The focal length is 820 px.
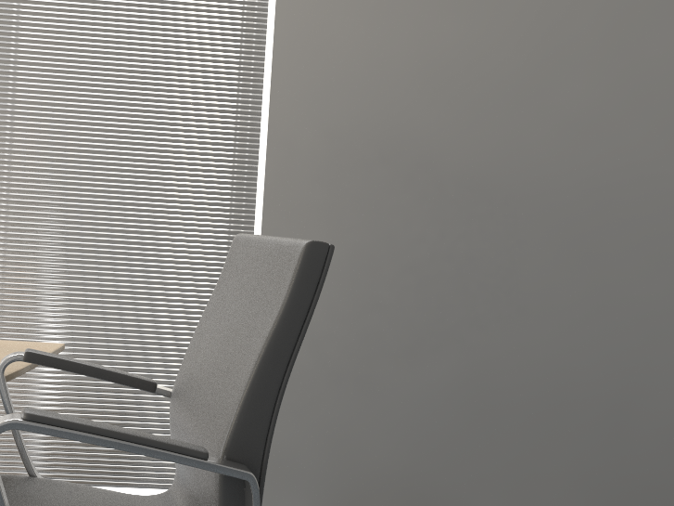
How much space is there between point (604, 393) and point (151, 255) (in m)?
1.74

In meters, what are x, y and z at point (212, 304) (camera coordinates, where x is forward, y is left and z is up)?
(1.67, 0.25, -0.11)

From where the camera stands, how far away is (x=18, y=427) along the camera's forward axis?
43.4 inches

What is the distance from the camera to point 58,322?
2.92m

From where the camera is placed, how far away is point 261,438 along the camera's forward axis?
1.28 metres

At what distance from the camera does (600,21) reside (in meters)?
3.06

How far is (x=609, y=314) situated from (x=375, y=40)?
132 centimetres

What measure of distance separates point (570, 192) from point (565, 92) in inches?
14.5

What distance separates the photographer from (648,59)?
3.09 m

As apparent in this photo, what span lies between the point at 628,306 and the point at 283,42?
159 centimetres

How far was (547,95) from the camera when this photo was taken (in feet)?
10.0

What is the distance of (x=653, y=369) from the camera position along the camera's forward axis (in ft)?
10.3

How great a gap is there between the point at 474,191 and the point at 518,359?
0.64m

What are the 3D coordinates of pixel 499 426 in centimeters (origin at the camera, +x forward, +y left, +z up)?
(307, -59, -63)

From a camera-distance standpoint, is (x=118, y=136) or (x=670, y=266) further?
(x=670, y=266)

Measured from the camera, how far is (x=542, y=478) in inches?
122

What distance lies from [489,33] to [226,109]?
3.26 feet

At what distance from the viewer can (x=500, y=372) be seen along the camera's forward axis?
3058 mm

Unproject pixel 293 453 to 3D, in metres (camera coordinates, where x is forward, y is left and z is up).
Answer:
(2.97, 0.16, -0.72)
